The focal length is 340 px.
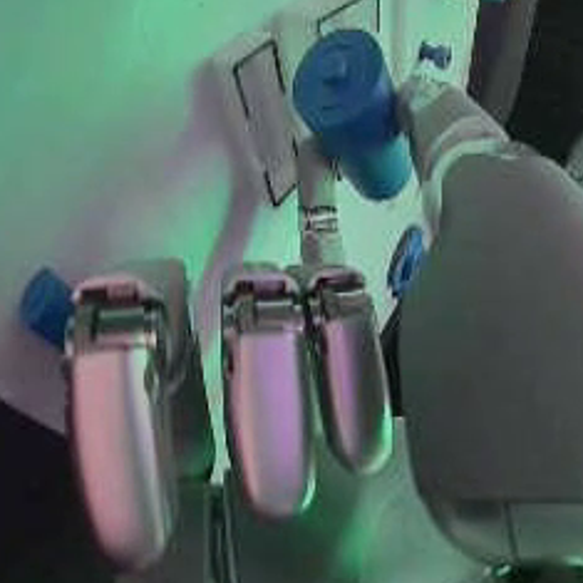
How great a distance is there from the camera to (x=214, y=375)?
176 millimetres

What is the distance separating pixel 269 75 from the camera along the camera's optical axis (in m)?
0.109

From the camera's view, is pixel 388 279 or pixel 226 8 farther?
pixel 388 279

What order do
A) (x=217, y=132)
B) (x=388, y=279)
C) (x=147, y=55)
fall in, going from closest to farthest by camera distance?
(x=147, y=55)
(x=217, y=132)
(x=388, y=279)

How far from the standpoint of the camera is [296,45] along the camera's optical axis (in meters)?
0.107

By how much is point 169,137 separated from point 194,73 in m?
0.019

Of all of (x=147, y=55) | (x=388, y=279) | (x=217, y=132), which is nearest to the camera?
(x=147, y=55)

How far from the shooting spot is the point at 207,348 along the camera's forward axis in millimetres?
164

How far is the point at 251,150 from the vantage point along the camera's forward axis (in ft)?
0.408

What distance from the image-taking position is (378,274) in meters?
0.308

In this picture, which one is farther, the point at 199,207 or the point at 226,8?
the point at 199,207

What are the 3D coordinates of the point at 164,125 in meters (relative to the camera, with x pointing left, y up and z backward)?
(0.044, 0.042, -0.104)

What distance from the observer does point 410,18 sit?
0.159 meters

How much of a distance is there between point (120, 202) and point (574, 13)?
2106mm

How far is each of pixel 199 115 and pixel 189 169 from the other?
1.6 cm

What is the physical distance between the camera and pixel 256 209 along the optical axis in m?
0.152

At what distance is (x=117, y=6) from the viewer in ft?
0.248

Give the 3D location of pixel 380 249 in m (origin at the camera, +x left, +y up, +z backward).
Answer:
(-0.079, 0.030, -0.288)

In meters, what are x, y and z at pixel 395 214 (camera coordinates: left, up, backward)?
(-0.090, 0.054, -0.278)

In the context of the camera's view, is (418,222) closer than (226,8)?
No

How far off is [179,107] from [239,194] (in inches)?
1.68

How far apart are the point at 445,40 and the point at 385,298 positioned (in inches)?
8.77
